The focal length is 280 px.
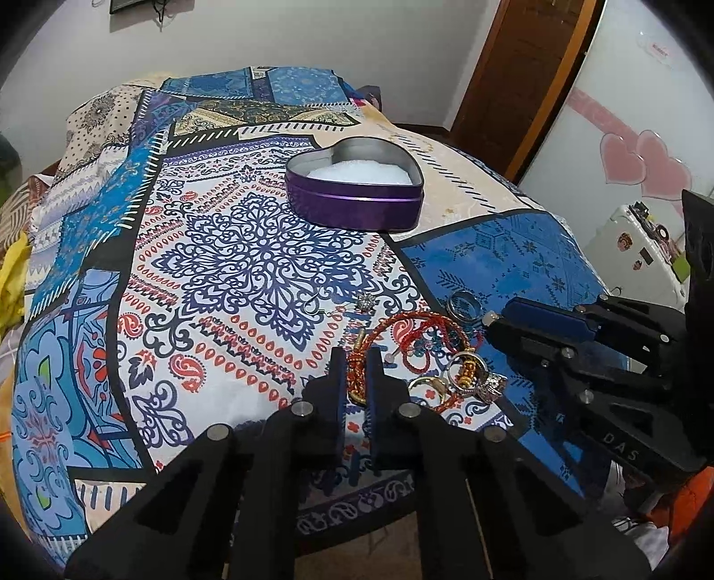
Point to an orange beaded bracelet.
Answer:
(355, 379)

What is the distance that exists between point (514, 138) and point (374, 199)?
1834mm

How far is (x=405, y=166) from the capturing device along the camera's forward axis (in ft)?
0.642

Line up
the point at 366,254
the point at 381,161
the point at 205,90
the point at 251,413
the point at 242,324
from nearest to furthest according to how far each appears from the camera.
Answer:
the point at 251,413 → the point at 242,324 → the point at 366,254 → the point at 381,161 → the point at 205,90

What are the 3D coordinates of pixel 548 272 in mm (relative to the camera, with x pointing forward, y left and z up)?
(171, -144, 11)

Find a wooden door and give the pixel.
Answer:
(522, 67)

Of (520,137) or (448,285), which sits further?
(520,137)

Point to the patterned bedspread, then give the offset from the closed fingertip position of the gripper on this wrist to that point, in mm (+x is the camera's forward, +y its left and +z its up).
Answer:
(250, 267), offset (24, 63, 47)

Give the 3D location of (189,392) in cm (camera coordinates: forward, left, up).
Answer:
(8.5, 6.4, -4.0)

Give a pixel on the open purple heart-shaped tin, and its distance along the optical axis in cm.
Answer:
(357, 209), 17.1 cm

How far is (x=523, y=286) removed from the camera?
0.534 ft

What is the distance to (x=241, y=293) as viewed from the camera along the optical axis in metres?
0.135

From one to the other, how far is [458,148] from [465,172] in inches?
79.72

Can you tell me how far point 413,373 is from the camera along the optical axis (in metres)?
0.123

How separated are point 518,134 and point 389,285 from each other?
1855 mm

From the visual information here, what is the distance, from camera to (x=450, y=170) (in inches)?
9.89

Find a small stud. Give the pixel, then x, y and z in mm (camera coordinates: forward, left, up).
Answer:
[365,304], at (148, -4, -9)

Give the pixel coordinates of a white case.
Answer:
[638, 249]

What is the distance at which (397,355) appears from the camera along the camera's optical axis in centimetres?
12.9

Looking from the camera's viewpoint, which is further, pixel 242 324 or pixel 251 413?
pixel 242 324

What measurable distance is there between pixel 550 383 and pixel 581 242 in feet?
3.587

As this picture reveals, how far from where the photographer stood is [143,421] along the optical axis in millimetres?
76

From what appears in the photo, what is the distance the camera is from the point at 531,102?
116.1 cm
